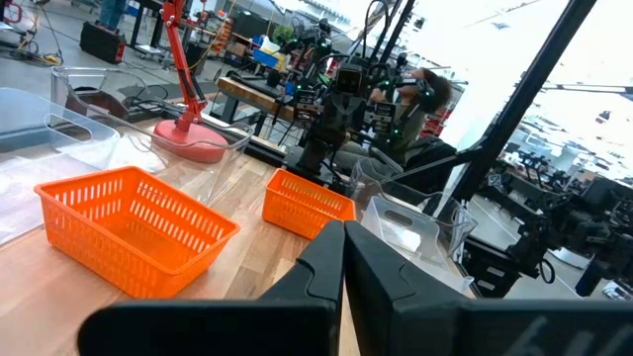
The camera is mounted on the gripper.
How far is the orange basket at (x=141, y=233) from the end of the gripper fingers?
=> 35.4 cm
